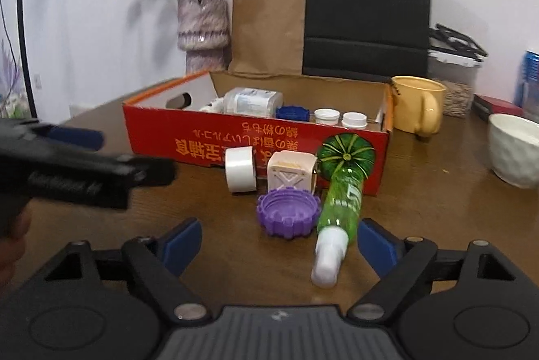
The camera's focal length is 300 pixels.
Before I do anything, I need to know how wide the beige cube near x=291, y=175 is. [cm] I'd estimate 4.3 centimeters.
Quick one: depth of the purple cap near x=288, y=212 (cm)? I'd say 24.8 centimeters.
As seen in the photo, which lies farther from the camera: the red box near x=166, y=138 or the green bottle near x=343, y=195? The red box, it's more distant.
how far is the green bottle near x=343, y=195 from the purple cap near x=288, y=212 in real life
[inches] About 1.9 inches, straight-line.
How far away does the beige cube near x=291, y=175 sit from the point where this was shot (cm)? About 27.9 centimeters from the camera.
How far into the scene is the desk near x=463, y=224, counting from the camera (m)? The desk near x=463, y=224 sits about 0.251 meters away.
